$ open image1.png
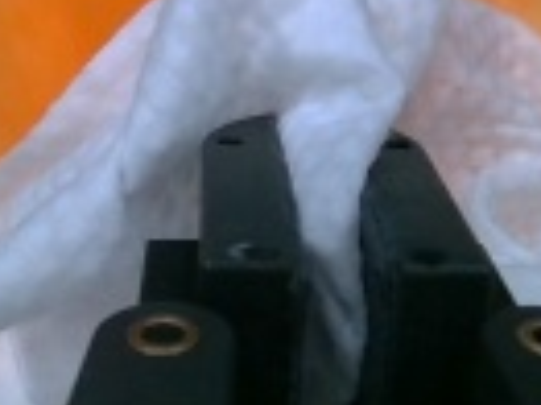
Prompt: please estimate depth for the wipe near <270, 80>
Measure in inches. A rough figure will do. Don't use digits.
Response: Four inches

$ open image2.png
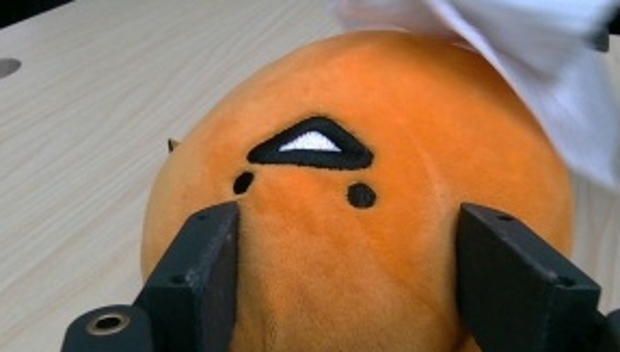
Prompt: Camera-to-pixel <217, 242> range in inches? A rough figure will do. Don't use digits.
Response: Three inches

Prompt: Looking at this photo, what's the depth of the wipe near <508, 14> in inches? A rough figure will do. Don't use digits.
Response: Five inches

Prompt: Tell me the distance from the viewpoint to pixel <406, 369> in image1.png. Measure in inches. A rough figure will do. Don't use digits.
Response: Three inches

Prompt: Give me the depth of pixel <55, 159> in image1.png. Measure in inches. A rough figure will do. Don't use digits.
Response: Four inches

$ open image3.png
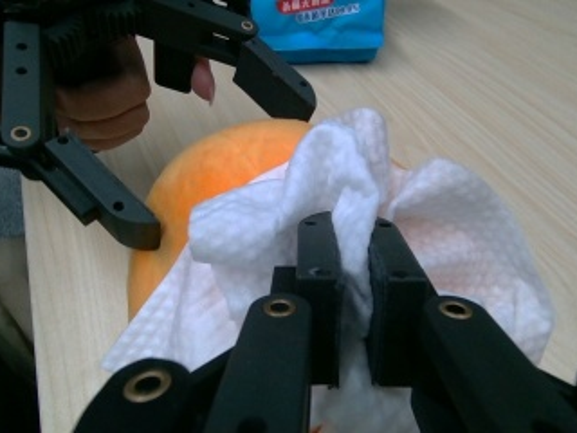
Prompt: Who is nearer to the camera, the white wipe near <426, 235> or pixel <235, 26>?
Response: The white wipe near <426, 235>

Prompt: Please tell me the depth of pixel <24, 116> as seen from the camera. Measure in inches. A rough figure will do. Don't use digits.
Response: Five inches

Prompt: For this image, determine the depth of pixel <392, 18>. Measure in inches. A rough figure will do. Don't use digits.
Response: Sixteen inches

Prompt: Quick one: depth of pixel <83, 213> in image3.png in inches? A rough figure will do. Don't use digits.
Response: Five inches

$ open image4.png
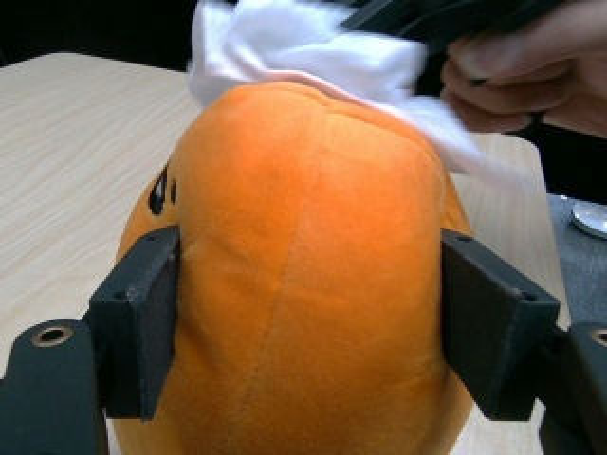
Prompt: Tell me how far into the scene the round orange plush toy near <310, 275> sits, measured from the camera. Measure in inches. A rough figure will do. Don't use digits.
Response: Three inches

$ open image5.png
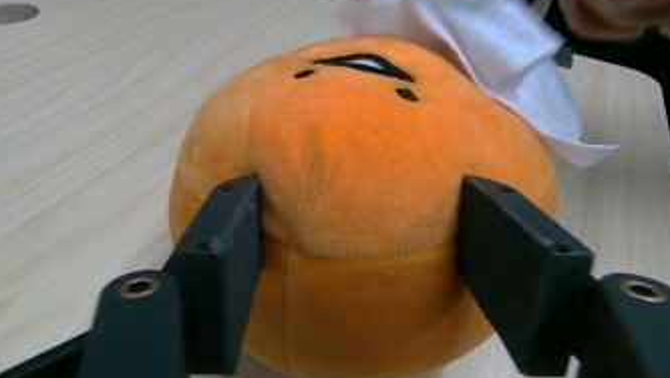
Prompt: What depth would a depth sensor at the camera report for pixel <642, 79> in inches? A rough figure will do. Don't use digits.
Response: Fifteen inches

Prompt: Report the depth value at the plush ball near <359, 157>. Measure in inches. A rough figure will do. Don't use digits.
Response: Four inches

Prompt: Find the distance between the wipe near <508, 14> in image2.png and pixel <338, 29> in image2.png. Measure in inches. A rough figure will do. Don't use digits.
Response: Twelve inches

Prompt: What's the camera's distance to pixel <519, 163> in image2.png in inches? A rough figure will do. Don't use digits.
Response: Four inches

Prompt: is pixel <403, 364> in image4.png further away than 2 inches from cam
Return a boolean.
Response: True

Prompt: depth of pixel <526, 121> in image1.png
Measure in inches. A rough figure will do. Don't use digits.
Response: Four inches

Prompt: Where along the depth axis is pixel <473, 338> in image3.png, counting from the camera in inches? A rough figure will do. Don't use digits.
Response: Two inches

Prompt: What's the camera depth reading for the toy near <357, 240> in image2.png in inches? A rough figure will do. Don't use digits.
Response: Three inches

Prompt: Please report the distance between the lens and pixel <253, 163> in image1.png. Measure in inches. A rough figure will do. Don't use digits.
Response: Three inches

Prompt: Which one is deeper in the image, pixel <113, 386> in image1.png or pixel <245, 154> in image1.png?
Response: Pixel <245, 154> in image1.png

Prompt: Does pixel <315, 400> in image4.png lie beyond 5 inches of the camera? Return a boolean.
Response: False

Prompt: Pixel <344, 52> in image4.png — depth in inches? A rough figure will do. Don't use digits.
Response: Five inches

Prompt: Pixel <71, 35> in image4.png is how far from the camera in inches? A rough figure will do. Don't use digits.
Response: Forty-eight inches

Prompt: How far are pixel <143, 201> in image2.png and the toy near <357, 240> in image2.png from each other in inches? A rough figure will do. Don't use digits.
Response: Seven inches

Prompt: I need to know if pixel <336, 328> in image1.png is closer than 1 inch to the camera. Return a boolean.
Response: False

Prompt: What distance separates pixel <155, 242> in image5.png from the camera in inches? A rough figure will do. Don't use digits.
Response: Eight inches

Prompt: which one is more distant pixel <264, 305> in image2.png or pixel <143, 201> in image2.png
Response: Pixel <143, 201> in image2.png

